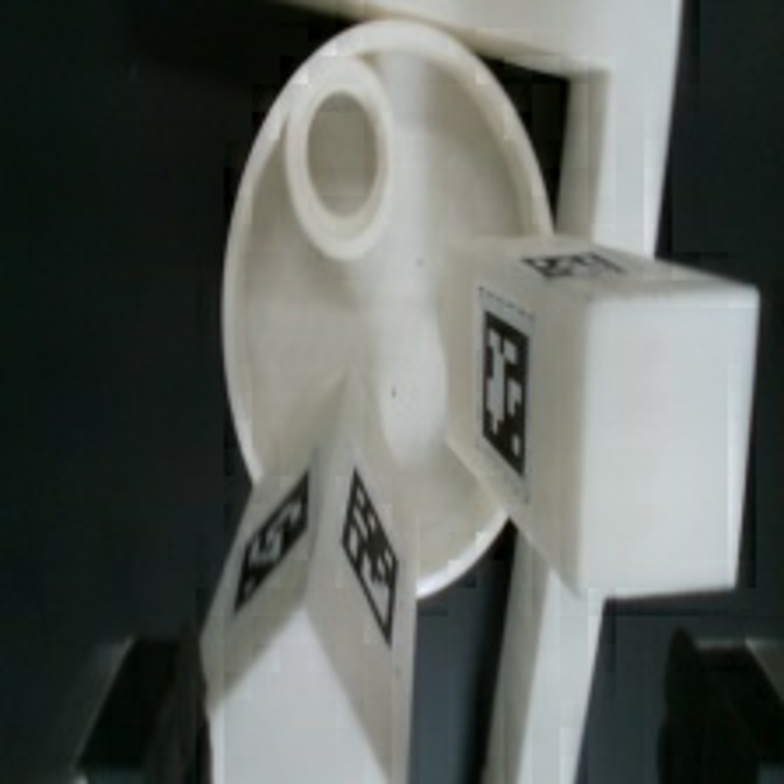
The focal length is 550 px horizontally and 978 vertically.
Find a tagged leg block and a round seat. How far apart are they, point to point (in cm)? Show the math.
Tagged leg block: pixel (617, 421), depth ≈ 10.7 cm
Round seat: pixel (351, 386), depth ≈ 15.0 cm
Offset in the image plane ≈ 5.5 cm
Depth offset = 15.0 − 10.7 = 4.3 cm
Total distance = √(offset in the image plane² + depth offset²) = √(5.5² + 4.3²) = 7.0 cm
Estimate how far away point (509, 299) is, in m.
0.130
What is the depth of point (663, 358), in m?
0.106
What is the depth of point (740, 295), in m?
0.106
